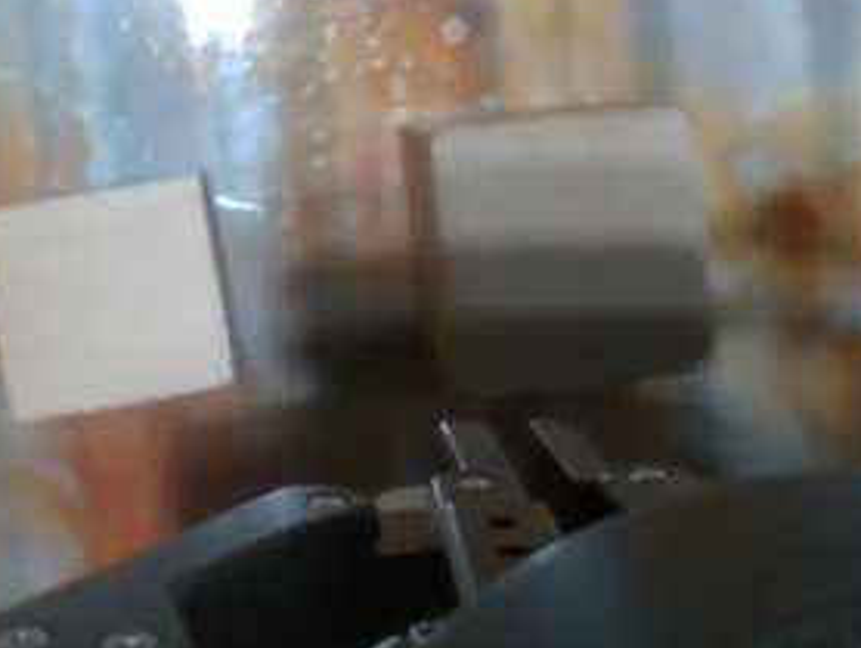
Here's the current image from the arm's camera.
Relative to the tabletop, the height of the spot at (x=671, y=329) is 2.4 inches.
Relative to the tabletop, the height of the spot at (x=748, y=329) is 0.0 inches.
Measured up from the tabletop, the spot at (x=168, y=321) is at 1.9 inches.
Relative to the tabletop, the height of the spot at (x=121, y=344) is 1.9 inches.
